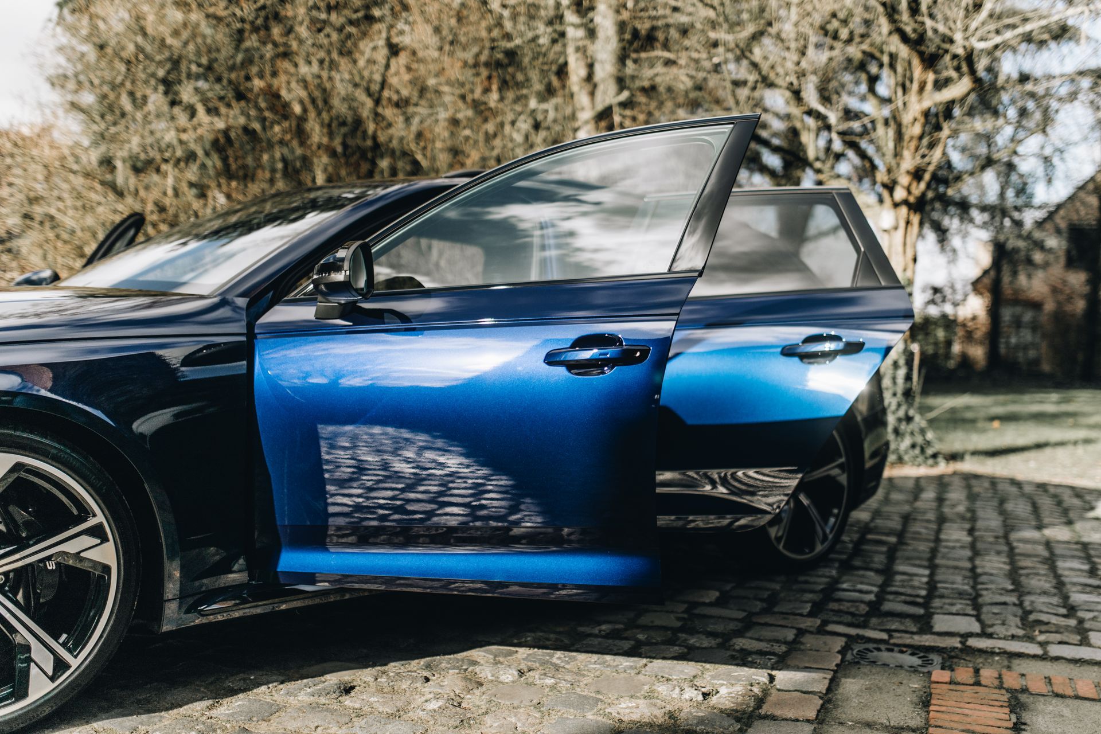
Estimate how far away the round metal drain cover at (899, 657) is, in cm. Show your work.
Edge pixels: (849, 650), (941, 664)
Actual size ≈ 34.8 cm
Size in pixels = √((941 − 849)² + (664 − 650)²) = 93 px
Focal length ≈ 940 px
Distance = focal length × actual size / size in pixels = 940 × 34.8 / 93 = 351.7 cm
